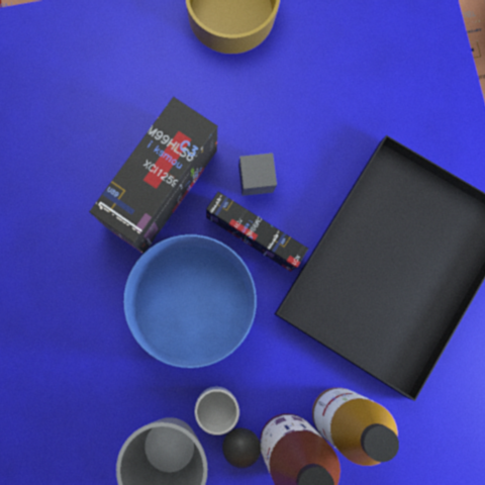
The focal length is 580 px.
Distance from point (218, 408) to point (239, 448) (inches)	2.3 inches
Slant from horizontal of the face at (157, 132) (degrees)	0°
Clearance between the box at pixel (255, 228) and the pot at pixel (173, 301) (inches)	0.9 inches
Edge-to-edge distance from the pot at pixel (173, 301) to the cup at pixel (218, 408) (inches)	1.1 inches
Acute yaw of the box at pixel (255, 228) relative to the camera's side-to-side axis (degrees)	33°
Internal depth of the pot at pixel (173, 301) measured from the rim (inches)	2.5 inches
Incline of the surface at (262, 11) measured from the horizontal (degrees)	0°
